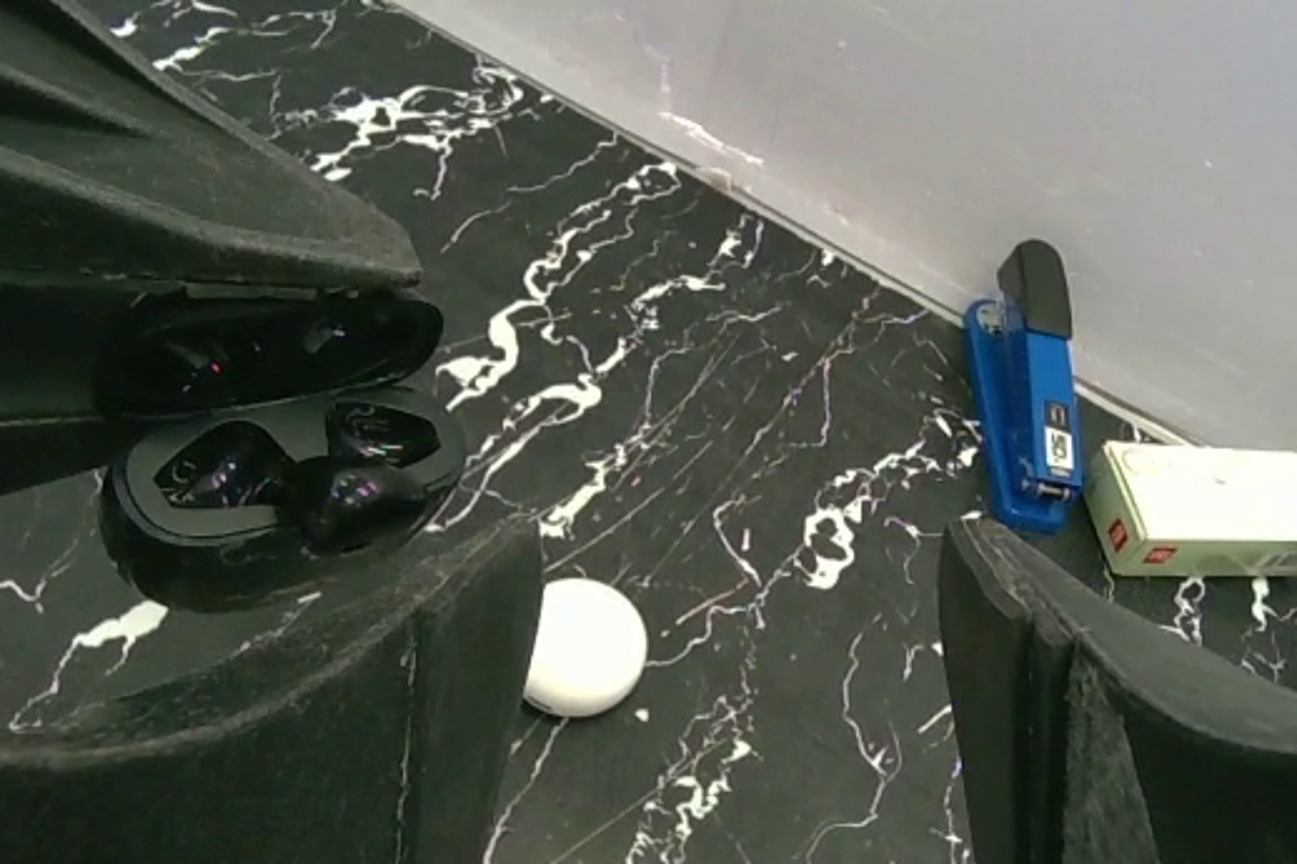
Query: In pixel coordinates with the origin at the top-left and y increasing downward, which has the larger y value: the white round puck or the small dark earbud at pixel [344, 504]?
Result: The white round puck
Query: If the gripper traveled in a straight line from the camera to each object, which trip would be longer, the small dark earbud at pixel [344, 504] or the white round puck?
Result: The white round puck
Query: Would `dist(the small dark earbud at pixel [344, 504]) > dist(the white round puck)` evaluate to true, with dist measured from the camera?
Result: No
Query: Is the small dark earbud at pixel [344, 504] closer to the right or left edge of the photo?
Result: Left
